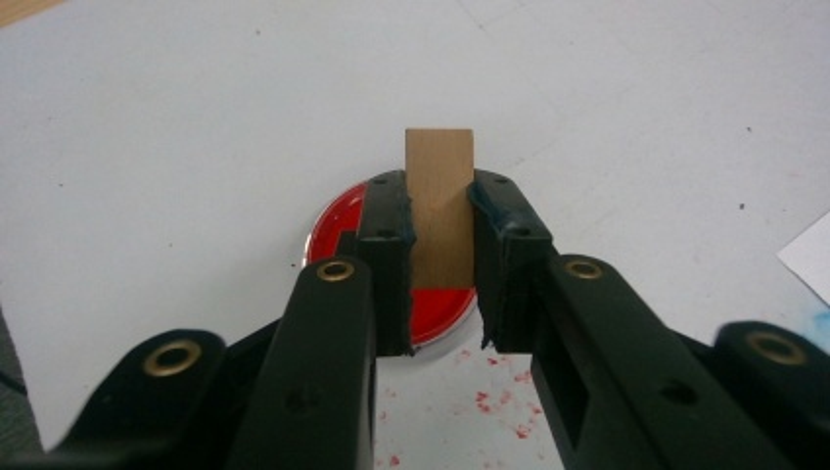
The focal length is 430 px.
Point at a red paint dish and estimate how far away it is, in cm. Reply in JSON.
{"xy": [441, 306], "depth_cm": 17.6}
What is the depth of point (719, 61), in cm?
23.0
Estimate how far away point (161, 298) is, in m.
0.192
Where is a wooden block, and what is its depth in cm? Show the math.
Location: (439, 147)
Opposite edges: (439, 130), (439, 286)
Size in the image = 286 - 130 = 156 px
Actual size ≈ 3.8 cm
Depth = focal length · actual size / size in the image = 430 · 3.8 / 156 = 10.5 cm
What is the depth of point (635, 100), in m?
0.223
